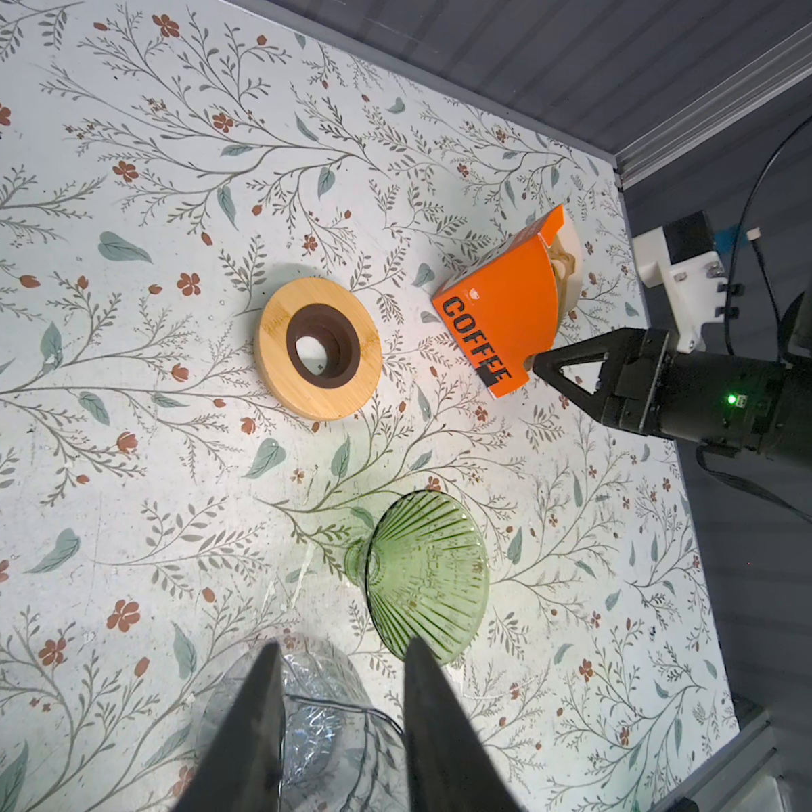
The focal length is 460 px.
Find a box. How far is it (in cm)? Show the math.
Position in the image: (501, 306)
Edge pixels: (495, 253), (554, 339)
Span in pixels = √((554 - 495)² + (339 - 253)²) = 104 px
True span ≈ 8.1 cm
Distance = focal length × true span / span in pixels = 460 × 8.1 / 104 = 35.8 cm
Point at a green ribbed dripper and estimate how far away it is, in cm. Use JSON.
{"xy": [420, 570], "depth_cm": 31.9}
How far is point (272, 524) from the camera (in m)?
0.315
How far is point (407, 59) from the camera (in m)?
0.507
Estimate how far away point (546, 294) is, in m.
0.352
